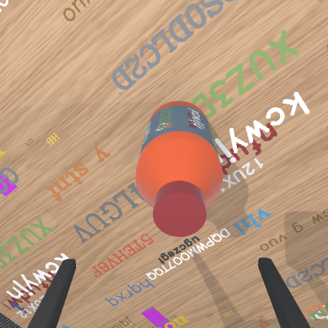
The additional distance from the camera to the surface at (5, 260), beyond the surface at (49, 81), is 9.6 cm.
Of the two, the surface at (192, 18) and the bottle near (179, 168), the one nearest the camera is the bottle near (179, 168).
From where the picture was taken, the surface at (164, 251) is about 36.3 cm away.
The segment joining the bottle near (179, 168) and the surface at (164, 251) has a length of 20.3 cm.
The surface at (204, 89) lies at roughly 28.0 cm from the camera.
